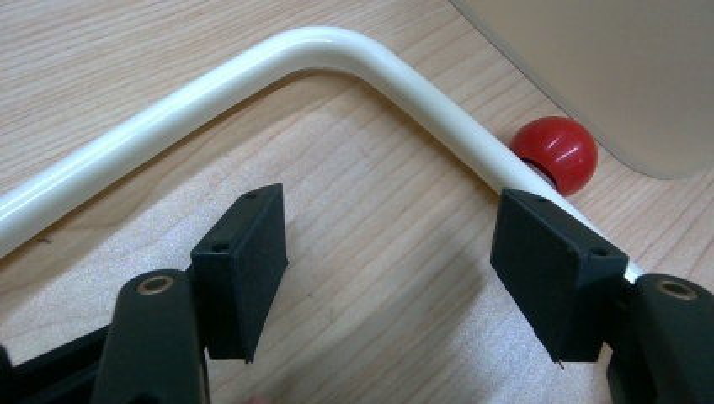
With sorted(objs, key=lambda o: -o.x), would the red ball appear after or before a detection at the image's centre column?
Before.
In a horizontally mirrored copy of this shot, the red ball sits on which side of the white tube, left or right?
Left.
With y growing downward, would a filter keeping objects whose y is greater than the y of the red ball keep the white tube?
No.
